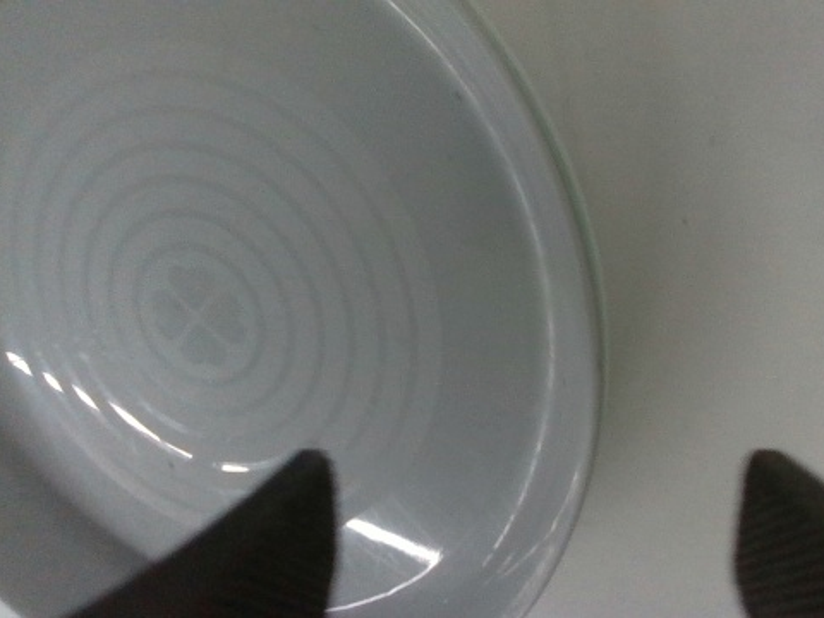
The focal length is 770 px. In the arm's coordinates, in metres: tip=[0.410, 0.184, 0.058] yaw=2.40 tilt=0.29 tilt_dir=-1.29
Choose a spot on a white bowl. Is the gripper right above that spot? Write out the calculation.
White bowl: pixel (268, 273)
Spot straight below the gripper: (567, 434)
Gap right in the picture: about -0.068 m
Gap up in the picture: about 0.030 m
Picture right, in the arm's axes = (cos(yaw), sin(yaw)) = (cos(2.40), sin(2.40)) = (-0.737, 0.675)
Picture up, in the arm's axes = (-sin(yaw), cos(yaw)) = (-0.675, -0.737)
Move = gap right * picture right + gap up * picture up = -0.068 * (-0.737, 0.675) + 0.030 * (-0.675, -0.737) = (0.030, -0.068) m
Goal = tip + move = (0.410, 0.184) + (0.030, -0.068) = (0.440, 0.116) m
Length of the move = sqrt(0.030^2 + (-0.068)^2) = 0.074 m
Lined up (within 0.02 m)? 0.074 >= 0.02, so no
